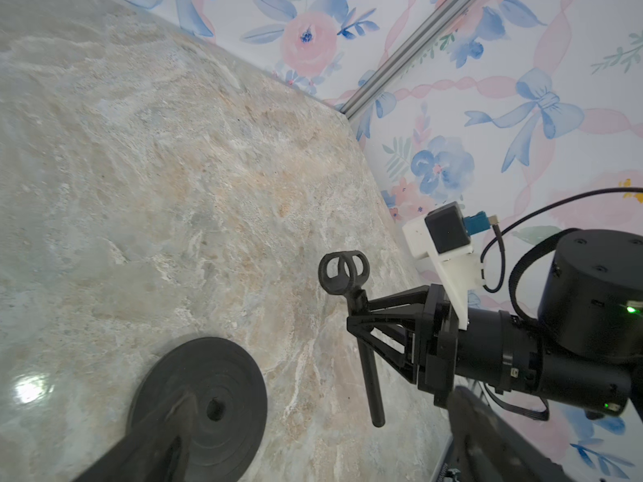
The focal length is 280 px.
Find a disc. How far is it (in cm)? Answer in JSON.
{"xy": [208, 365], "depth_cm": 23.2}
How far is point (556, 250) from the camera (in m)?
0.188
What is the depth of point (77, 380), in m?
0.187
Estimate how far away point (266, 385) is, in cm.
28.2
